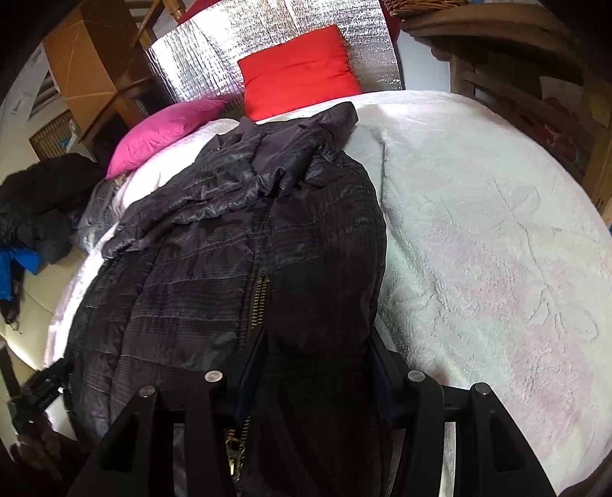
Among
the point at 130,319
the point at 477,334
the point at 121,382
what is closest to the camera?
the point at 477,334

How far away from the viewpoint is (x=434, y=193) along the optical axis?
195mm

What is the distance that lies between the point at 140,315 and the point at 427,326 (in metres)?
0.252

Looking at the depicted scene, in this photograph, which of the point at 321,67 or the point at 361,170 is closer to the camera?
the point at 361,170

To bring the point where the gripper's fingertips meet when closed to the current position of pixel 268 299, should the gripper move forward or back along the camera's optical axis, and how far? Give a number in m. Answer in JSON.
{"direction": "forward", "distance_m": 0.036}

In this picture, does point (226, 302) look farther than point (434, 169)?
No

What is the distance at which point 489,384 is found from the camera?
0.312 ft

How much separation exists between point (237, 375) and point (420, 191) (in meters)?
0.215

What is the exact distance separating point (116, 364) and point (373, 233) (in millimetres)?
275

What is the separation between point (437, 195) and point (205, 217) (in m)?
0.251

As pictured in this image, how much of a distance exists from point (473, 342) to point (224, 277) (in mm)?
190

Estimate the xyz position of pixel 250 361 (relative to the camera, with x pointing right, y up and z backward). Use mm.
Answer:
(-25, -38, -93)

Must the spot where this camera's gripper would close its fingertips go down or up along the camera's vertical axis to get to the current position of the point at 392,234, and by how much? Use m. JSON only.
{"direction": "up", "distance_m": 0.065}

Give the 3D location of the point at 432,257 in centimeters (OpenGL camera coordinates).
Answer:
(8.9, 0.9, -15.7)

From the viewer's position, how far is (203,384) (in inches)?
2.84

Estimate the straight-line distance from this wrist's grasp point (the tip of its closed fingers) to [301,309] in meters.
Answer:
0.022

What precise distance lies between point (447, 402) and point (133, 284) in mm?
336

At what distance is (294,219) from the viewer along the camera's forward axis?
0.199 meters

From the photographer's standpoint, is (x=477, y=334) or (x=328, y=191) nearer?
(x=477, y=334)

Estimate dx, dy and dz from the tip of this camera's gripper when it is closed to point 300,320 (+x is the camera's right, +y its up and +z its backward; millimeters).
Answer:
(-7, 6, -12)

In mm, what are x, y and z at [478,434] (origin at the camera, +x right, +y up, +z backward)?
(51, -50, -45)

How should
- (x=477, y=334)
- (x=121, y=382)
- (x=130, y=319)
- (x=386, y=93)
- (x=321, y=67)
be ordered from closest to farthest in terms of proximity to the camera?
(x=477, y=334)
(x=121, y=382)
(x=130, y=319)
(x=386, y=93)
(x=321, y=67)

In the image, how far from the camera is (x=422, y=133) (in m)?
0.273

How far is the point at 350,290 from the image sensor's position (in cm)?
13.5

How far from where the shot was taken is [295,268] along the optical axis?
17.2 cm

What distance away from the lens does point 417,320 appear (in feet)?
0.439

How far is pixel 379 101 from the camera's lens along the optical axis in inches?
16.84
